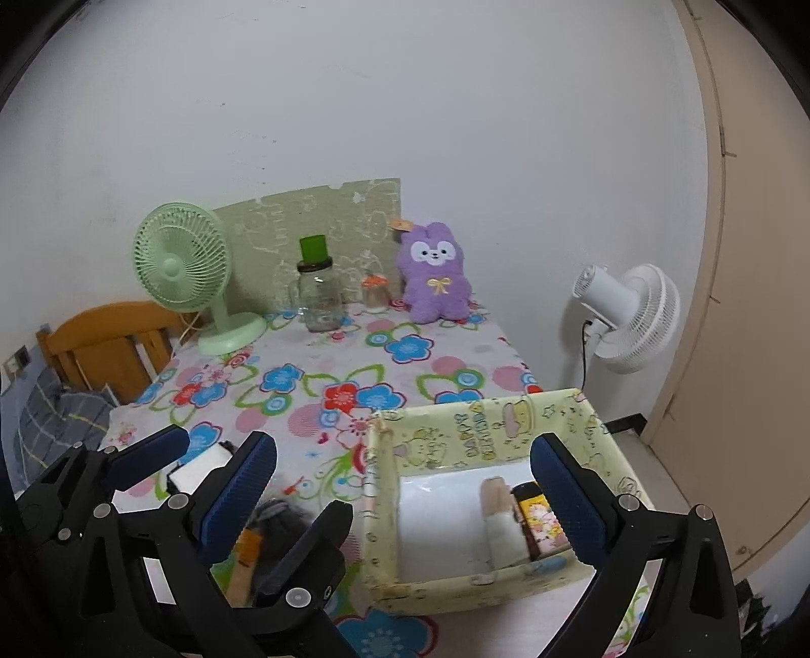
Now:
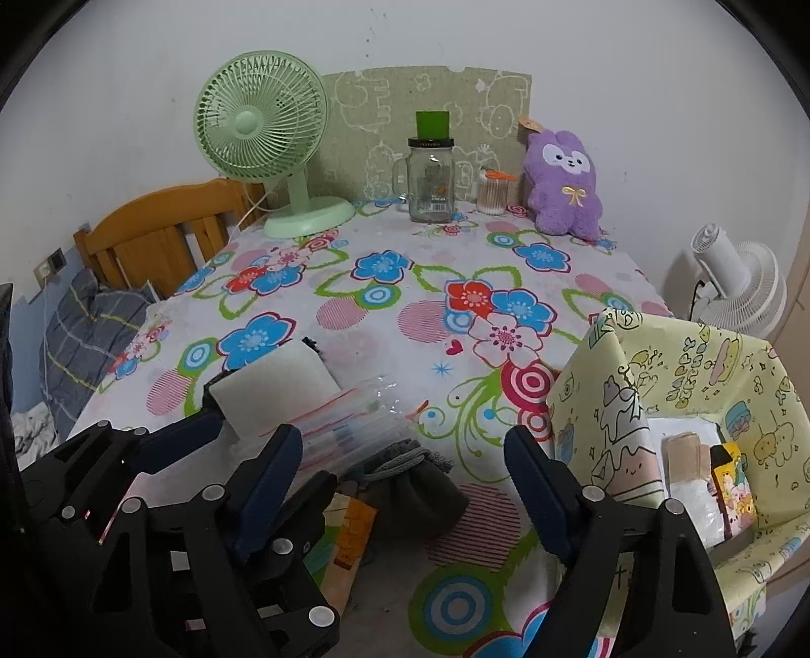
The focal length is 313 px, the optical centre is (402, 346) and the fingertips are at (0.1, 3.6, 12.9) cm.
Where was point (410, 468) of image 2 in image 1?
[276, 514]
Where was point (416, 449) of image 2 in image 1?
[280, 503]
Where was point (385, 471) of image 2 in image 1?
[263, 515]
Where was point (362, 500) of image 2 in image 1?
[253, 531]
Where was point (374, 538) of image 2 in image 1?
[265, 555]
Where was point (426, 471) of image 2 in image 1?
[286, 516]
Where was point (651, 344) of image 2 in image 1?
[423, 425]
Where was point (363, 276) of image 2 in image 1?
[267, 388]
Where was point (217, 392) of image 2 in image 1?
[175, 478]
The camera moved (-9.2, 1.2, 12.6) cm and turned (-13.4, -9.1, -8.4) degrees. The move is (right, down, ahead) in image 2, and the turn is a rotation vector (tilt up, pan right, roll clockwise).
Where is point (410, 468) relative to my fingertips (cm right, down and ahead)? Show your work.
Same point in image 1: (276, 514)
Lens distortion: too large to triangulate
Depth ≈ 15.4 cm
Right of the camera ≈ 0.4 cm
Down from the camera ≈ 6.3 cm
Offset = (right, down, depth) - fingertips = (0.4, 6.3, 15.4) - (0.1, 3.6, 12.9) = (0.3, 2.7, 2.5) cm
Between the fingers? no
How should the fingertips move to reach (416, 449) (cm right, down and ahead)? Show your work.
Same point in image 1: (280, 503)
Lens distortion: too large to triangulate
Depth ≈ 16.1 cm
Right of the camera ≈ 0.8 cm
Down from the camera ≈ 5.5 cm
Offset = (right, down, depth) - fingertips = (0.8, 5.5, 16.1) - (0.1, 3.6, 12.9) = (0.7, 1.9, 3.2) cm
Between the fingers? no
